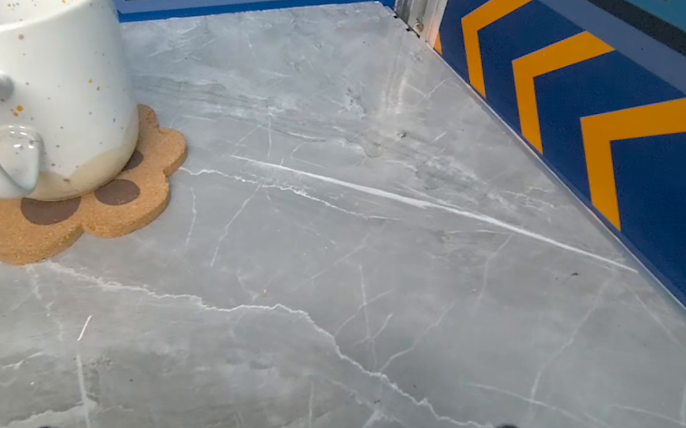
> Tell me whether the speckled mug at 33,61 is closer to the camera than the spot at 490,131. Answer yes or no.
Yes
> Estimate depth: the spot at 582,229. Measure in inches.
10.3 inches
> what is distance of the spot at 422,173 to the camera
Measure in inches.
10.8 inches
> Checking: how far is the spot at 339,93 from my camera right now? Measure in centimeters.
32.4 centimeters
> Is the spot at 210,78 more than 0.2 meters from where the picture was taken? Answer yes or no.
Yes
